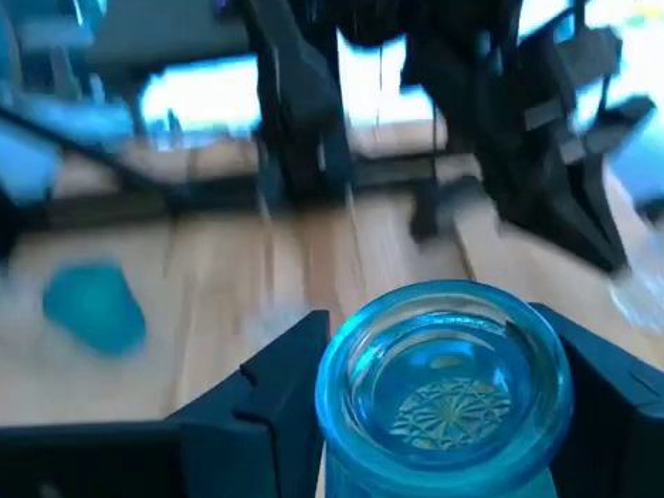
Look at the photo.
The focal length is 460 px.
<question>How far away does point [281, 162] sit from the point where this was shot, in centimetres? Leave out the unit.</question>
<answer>54.9</answer>
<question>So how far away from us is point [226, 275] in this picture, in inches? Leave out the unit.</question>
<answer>21.1</answer>
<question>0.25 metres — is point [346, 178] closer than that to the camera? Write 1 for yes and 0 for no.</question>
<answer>0</answer>
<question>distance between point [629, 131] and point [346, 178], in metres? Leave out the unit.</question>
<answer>0.360</answer>
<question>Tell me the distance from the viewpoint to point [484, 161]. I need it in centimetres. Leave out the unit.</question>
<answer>27.8</answer>
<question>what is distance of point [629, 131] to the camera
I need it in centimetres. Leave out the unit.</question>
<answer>27.2</answer>
